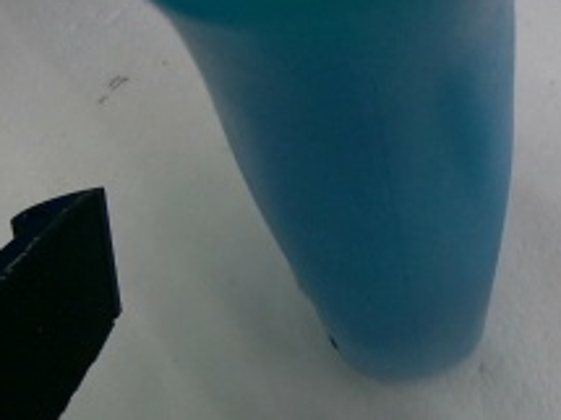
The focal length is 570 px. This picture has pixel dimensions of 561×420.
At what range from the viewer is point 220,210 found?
0.201 metres

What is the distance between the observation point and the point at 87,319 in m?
0.091

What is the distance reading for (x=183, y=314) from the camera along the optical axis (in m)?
0.187

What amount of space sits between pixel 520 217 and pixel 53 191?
0.556 feet

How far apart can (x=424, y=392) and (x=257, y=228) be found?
0.075 meters

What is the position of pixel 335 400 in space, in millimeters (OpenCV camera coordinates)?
(16, 54, 164)

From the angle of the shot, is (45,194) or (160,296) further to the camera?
(45,194)

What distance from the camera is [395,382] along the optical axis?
161 mm

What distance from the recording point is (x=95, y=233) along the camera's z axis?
9.5 centimetres

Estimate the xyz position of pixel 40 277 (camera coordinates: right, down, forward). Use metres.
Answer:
(-0.032, 0.009, 0.079)

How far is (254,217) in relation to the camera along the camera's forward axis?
0.645 ft

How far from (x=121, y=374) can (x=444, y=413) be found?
98 millimetres

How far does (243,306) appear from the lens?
18.3 centimetres

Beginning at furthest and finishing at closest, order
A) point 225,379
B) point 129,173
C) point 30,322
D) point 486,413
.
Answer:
point 129,173
point 225,379
point 486,413
point 30,322

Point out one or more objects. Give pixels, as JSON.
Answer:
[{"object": "blue bottle", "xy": [379, 163]}]

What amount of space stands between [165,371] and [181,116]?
9.8cm

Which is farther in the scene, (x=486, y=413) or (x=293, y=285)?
(x=293, y=285)

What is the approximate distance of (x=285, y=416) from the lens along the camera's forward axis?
166mm
